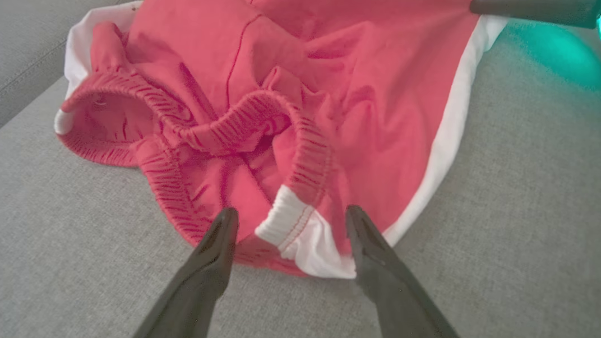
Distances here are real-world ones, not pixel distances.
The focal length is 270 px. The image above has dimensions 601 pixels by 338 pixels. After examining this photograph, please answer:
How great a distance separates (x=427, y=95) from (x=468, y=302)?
11.5 cm

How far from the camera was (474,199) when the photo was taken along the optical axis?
0.493 feet

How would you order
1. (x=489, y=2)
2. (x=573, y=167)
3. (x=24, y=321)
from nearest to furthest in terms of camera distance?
1. (x=24, y=321)
2. (x=573, y=167)
3. (x=489, y=2)

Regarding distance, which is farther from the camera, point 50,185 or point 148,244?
point 50,185

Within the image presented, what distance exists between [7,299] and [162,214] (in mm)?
94

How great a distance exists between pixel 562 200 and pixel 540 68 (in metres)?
0.116

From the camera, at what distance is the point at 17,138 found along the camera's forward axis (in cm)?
21.1

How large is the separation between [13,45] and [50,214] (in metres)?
0.390

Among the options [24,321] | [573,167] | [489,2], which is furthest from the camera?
[489,2]

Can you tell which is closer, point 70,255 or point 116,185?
point 70,255

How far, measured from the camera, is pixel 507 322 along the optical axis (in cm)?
11.9

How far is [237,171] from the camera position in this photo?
0.144m

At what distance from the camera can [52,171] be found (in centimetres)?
17.9

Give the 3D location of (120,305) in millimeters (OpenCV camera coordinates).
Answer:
(-87, 66, 123)

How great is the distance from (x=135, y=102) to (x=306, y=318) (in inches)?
5.76

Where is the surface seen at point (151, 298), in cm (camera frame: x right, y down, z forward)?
(-7.2, 6.3, 12.4)

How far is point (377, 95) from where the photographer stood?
15.7 cm

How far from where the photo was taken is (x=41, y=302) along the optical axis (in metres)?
0.126

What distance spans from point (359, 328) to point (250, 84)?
12.4cm

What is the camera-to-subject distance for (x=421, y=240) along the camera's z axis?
5.41 inches

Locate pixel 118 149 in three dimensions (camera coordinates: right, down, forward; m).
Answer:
(-0.112, -0.012, 0.164)

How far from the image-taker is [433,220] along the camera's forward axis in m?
0.143

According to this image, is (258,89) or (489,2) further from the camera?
(489,2)
